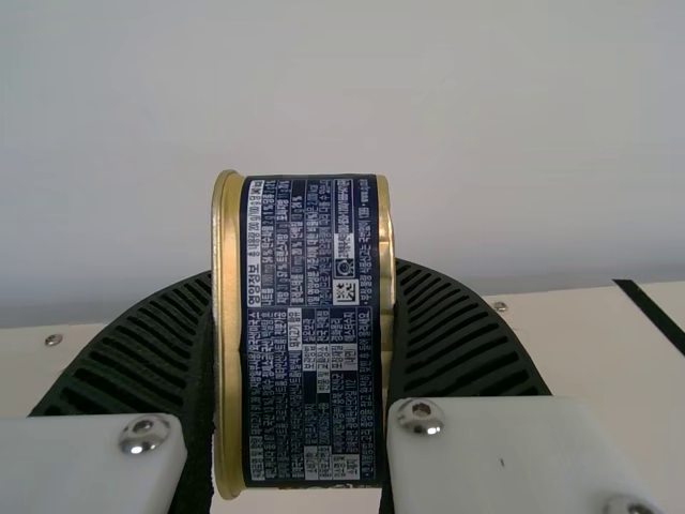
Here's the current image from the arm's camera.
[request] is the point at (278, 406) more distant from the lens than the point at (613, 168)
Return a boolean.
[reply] False
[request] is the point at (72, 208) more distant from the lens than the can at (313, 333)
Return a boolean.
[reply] True
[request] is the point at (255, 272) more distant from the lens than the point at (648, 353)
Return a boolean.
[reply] False
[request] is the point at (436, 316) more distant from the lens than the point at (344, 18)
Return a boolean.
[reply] False
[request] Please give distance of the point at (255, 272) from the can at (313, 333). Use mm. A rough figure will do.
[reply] 20
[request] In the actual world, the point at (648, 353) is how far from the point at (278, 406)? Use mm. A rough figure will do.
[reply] 417
